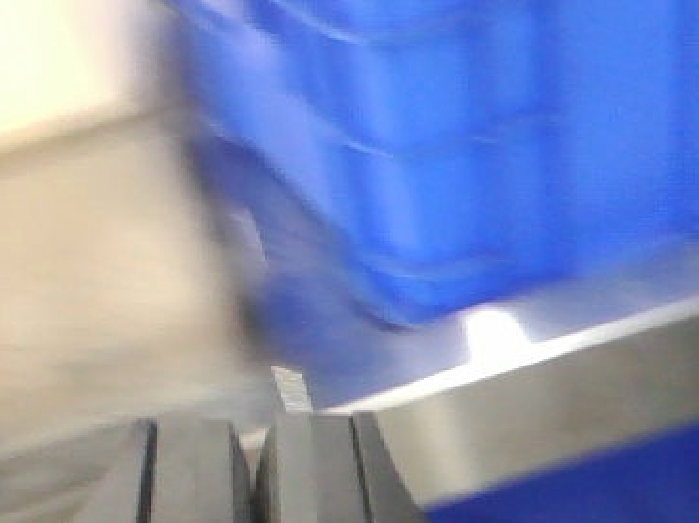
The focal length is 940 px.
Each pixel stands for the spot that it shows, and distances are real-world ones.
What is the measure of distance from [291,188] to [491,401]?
23.3 cm

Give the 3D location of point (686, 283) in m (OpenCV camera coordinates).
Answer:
(0.133, 0.009, 0.392)

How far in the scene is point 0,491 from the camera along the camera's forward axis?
34.2 cm

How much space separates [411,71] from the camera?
35.5cm

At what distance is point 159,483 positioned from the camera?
0.10m

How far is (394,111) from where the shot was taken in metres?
0.36

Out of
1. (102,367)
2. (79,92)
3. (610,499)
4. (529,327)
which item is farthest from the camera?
(610,499)

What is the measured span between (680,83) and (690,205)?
5.7 centimetres

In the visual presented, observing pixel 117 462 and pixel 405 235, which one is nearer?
pixel 117 462

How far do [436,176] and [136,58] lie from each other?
38.7cm

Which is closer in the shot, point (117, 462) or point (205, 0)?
point (117, 462)

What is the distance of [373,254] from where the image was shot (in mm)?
415

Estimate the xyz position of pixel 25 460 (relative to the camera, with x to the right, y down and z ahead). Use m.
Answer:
(-0.124, 0.077, 0.355)

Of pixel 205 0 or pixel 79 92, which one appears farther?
pixel 79 92

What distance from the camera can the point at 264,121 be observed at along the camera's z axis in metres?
0.54

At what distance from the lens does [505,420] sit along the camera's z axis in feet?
1.22

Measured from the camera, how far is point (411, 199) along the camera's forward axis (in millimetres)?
381

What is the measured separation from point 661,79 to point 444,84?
95 mm

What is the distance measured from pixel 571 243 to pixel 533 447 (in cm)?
8.9

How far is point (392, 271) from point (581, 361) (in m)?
0.08

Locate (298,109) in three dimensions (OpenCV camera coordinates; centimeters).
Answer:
(-2.4, -7.4, 45.4)

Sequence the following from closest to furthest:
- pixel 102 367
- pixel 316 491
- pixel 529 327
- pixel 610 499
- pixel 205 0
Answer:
pixel 316 491 < pixel 529 327 < pixel 102 367 < pixel 205 0 < pixel 610 499

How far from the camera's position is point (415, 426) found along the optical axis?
36.1 cm
